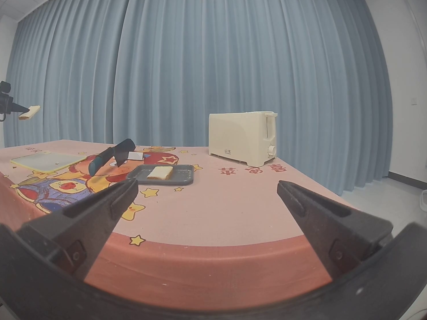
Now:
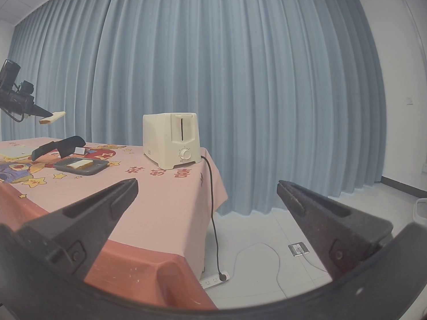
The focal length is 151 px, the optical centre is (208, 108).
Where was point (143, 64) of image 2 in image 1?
[170, 63]
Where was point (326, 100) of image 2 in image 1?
[343, 100]
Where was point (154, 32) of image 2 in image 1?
[181, 31]
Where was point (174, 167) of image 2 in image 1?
[265, 164]
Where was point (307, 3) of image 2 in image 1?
[324, 9]
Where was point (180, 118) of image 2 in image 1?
[266, 116]
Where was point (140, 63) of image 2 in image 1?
[166, 61]
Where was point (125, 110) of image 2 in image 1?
[151, 110]
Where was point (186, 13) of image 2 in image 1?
[212, 13]
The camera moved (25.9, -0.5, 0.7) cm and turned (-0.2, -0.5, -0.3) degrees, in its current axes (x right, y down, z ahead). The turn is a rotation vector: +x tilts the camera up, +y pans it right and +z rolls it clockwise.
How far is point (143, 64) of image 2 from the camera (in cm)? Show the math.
Same point in image 1: (170, 63)
Lens distortion: too large to triangulate
Estimated depth ≈ 122.5 cm
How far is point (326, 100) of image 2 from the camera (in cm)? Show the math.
Same point in image 1: (343, 100)
Lens distortion: too large to triangulate
Estimated depth ≈ 112.0 cm
